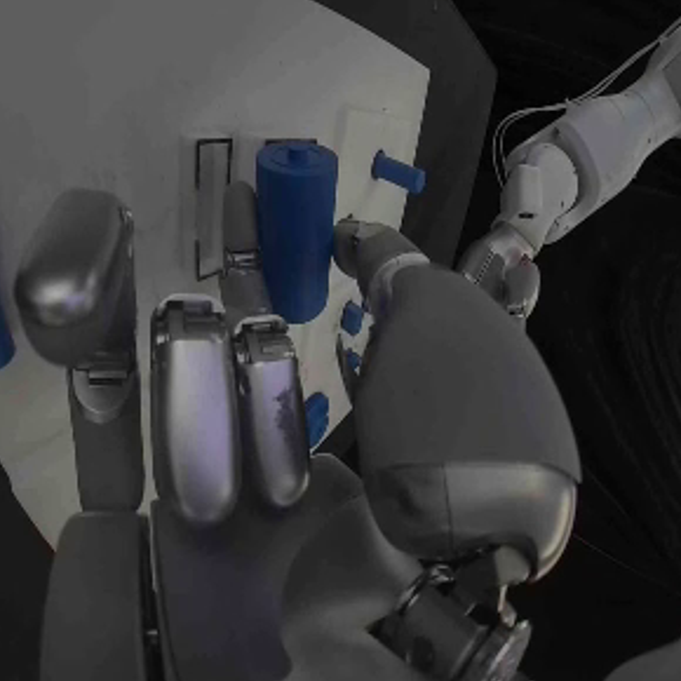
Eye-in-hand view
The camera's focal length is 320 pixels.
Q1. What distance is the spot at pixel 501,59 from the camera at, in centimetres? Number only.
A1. 103.4

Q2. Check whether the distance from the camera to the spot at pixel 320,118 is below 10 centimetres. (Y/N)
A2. N

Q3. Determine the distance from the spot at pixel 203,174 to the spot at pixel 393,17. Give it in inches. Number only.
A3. 7.9

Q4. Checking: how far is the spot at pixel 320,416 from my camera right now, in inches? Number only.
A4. 12.9

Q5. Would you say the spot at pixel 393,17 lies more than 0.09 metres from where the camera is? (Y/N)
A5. Y

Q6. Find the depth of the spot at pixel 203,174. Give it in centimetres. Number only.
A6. 13.0

